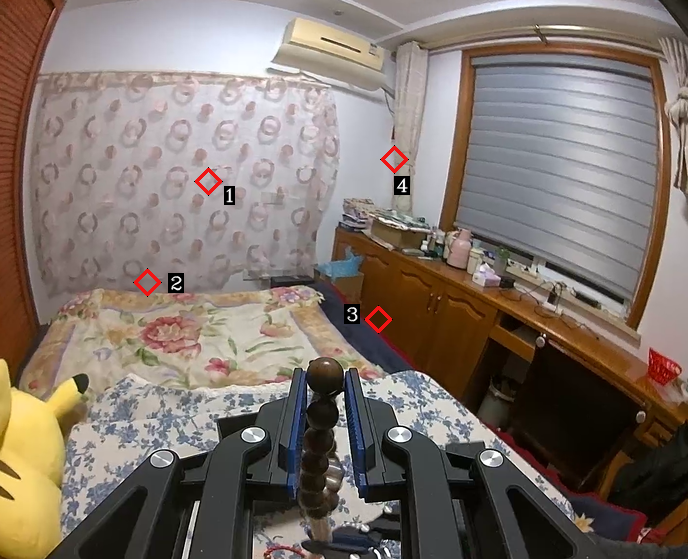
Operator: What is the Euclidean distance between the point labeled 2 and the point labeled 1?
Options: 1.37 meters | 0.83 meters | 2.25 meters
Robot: 0.83 meters
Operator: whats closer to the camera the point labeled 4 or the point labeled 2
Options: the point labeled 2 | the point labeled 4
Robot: the point labeled 2
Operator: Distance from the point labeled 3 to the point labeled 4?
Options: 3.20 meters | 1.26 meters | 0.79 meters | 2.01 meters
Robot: 1.26 meters
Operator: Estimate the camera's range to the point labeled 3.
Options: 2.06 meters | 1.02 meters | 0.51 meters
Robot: 2.06 meters
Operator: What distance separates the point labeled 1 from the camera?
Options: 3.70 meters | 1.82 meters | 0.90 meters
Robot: 1.82 meters
